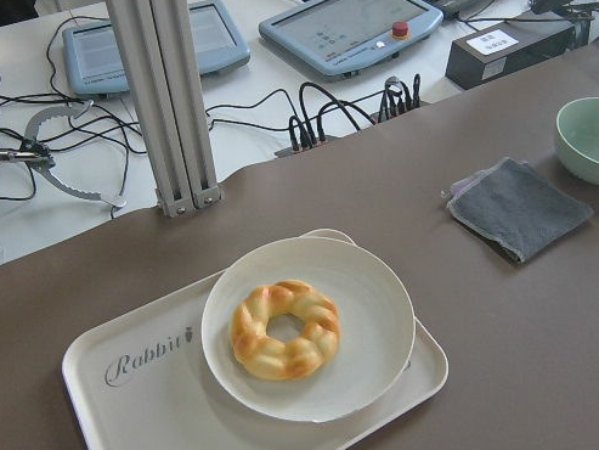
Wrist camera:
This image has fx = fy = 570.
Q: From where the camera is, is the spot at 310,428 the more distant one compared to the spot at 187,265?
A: nope
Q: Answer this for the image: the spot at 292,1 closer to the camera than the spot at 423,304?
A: nope
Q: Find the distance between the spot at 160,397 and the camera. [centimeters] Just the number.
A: 50.7
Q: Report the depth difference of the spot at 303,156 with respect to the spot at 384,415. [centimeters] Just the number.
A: 22.6
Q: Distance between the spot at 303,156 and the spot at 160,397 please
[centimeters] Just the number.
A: 34.2
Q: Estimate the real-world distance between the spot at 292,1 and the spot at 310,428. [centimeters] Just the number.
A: 94.0
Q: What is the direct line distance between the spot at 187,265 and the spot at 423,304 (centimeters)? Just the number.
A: 24.9
